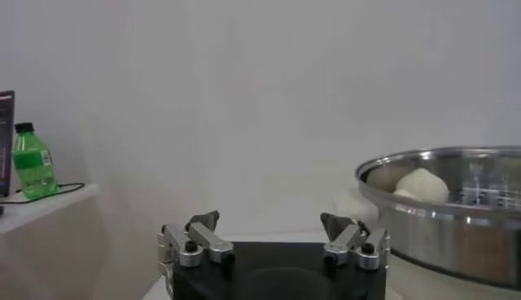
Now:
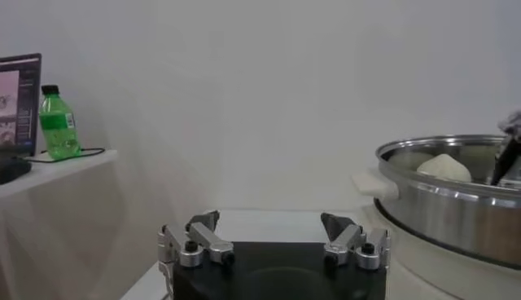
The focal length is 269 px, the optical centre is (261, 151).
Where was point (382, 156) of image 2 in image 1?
[361, 176]
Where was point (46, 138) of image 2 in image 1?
[21, 178]
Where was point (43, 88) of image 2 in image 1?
[17, 126]
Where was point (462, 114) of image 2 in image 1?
[437, 126]
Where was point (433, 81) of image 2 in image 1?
[406, 97]
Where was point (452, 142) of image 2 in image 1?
[427, 155]
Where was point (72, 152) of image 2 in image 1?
[49, 190]
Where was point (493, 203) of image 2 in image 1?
[468, 222]
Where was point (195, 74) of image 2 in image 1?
[175, 102]
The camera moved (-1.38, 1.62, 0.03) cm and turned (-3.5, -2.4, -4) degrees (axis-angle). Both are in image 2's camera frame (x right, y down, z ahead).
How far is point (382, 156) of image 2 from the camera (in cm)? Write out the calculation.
Match in image 1: (361, 176)
Lens distortion: small
With the camera's turn undone = (361, 176) rotated by (3.5, 2.4, 4) degrees = (372, 167)
Shift in y = 167 - 156 = 11 px
Pixels from centre = 167 - 151 = 16 px
Depth = (focal length · move down - pixels from centre · move ahead) / shift = (269 · 1.62 - 16 · 0.03) / 11 = (435.78 - 0.48) / 11 = 435.3 / 11 = 39.6 cm
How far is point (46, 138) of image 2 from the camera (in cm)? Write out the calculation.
Match in image 1: (21, 178)
Lens distortion: small
With the camera's turn undone = (21, 178) rotated by (3.5, 2.4, 4) degrees = (40, 145)
Shift in y = 145 - 138 = 7 px, too small to triangulate
Depth ≈ 60.8 cm
